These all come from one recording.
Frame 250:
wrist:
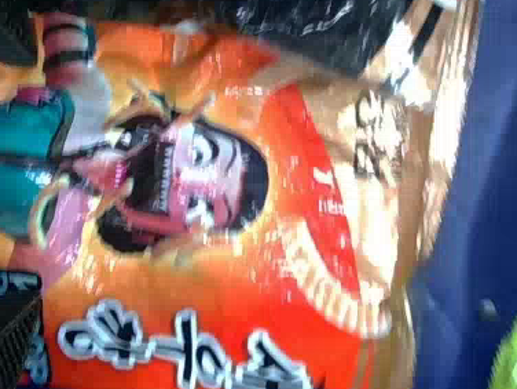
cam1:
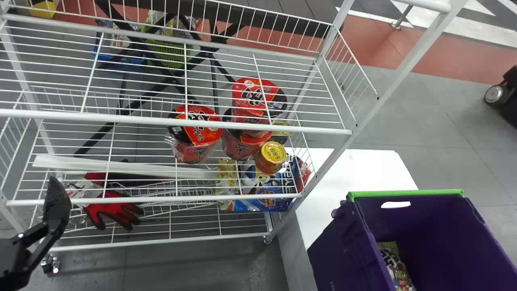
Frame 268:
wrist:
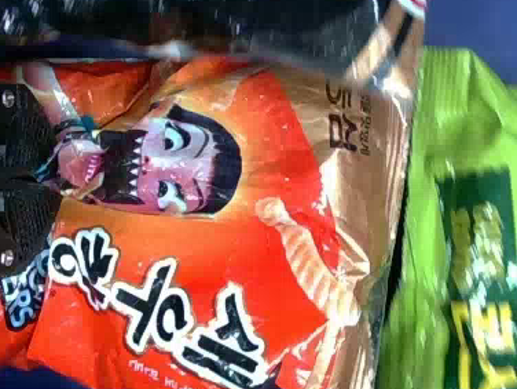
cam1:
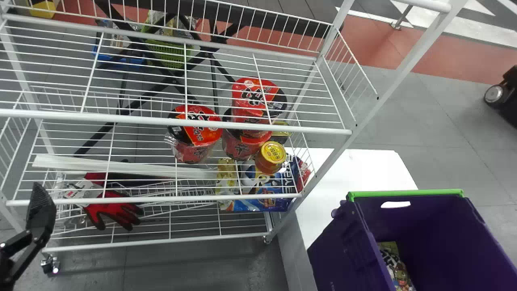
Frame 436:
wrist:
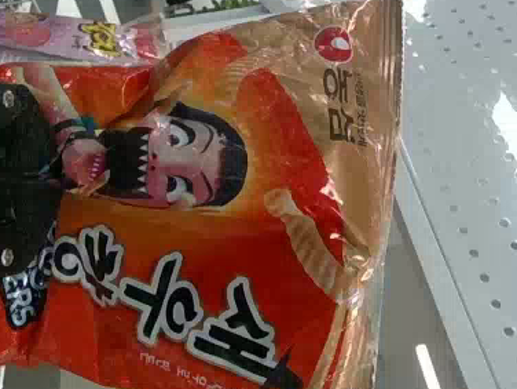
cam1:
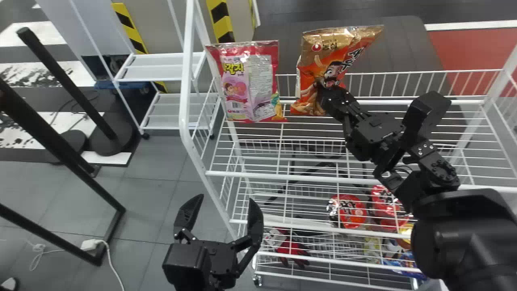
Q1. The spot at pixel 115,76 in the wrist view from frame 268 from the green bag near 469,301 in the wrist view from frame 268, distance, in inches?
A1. 5.9

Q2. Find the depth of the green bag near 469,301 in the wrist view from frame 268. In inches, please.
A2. 7.9

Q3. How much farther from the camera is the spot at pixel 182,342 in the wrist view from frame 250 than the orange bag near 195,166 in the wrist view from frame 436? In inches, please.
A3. 1.7

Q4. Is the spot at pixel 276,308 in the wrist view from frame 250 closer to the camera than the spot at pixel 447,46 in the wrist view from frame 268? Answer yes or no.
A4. yes

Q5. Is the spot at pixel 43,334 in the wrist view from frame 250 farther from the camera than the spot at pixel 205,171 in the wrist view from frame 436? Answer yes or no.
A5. yes

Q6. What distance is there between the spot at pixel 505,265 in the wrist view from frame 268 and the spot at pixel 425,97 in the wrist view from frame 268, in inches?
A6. 2.7

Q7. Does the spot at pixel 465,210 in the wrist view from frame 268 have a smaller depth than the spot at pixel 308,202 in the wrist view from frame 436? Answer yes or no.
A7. no

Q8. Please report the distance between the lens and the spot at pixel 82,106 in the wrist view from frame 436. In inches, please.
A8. 7.2

